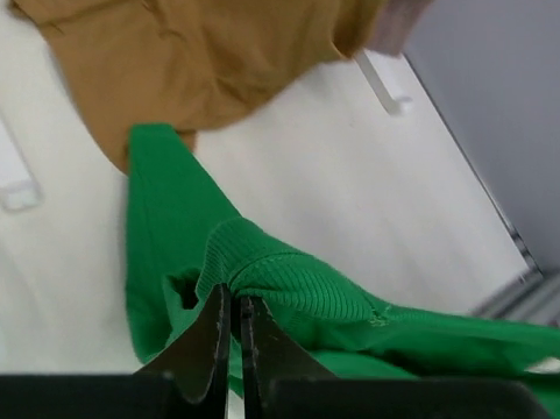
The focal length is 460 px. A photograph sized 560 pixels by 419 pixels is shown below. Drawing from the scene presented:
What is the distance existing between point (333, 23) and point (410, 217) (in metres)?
0.30

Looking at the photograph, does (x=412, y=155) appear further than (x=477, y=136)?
No

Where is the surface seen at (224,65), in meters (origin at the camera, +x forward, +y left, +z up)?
(0.530, 0.065, 0.165)

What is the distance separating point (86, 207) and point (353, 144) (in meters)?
0.35

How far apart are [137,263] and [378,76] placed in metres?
0.45

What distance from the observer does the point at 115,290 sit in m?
0.41

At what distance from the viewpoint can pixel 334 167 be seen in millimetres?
593

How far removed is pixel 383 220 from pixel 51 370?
420mm

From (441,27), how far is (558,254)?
15.95 inches

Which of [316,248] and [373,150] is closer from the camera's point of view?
[316,248]

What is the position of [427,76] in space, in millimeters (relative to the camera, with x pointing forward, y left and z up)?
(802, -249, 224)

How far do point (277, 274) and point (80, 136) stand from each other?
15.14 inches

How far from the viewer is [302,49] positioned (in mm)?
448

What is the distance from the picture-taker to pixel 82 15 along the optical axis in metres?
0.50

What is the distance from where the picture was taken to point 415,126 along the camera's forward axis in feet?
2.28

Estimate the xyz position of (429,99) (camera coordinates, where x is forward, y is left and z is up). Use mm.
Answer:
(741, -232, 171)

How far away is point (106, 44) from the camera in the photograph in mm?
498

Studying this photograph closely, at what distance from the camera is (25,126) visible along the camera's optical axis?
0.43 meters

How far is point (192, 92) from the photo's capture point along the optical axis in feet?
1.71

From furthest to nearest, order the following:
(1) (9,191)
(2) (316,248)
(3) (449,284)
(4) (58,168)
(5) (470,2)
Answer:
(5) (470,2), (3) (449,284), (2) (316,248), (4) (58,168), (1) (9,191)

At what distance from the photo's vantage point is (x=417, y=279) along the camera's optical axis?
0.59m

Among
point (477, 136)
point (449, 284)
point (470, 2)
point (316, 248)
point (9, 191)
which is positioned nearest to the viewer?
point (9, 191)

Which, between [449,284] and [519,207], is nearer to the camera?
[449,284]
